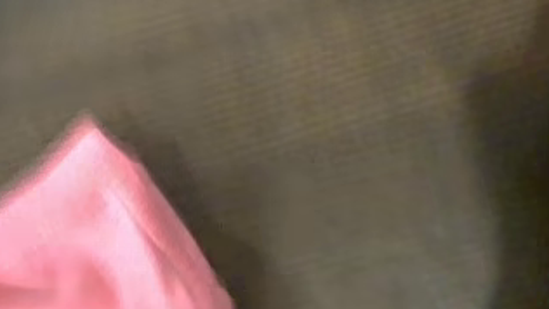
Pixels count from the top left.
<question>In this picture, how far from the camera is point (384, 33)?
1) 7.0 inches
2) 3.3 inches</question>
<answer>1</answer>
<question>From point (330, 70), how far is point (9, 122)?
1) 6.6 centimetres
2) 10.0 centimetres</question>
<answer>2</answer>
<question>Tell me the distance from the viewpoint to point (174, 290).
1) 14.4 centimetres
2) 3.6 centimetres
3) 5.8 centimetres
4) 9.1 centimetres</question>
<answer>1</answer>
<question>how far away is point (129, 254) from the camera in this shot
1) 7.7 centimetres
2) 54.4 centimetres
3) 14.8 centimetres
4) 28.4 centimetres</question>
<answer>3</answer>
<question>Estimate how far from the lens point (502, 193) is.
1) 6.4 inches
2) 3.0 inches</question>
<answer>1</answer>
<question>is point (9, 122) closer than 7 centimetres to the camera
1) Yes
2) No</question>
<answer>2</answer>
